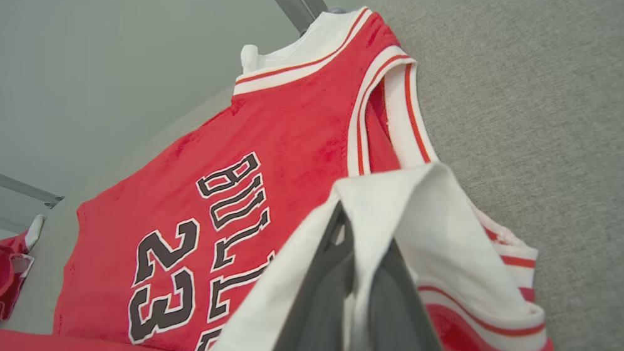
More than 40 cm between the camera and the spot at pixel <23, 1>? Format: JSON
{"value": true}
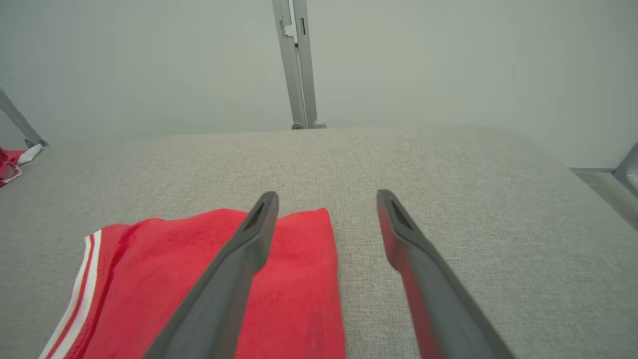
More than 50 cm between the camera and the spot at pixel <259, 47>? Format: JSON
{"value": true}
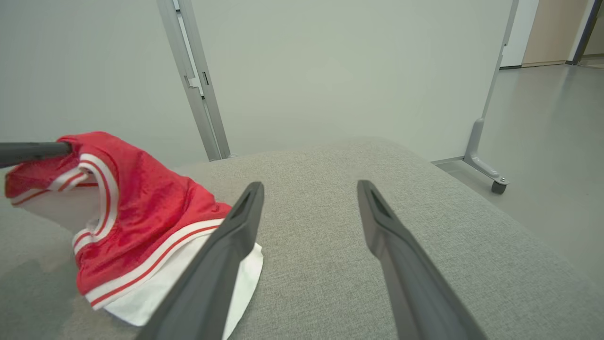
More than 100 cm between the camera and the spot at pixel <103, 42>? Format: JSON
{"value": false}
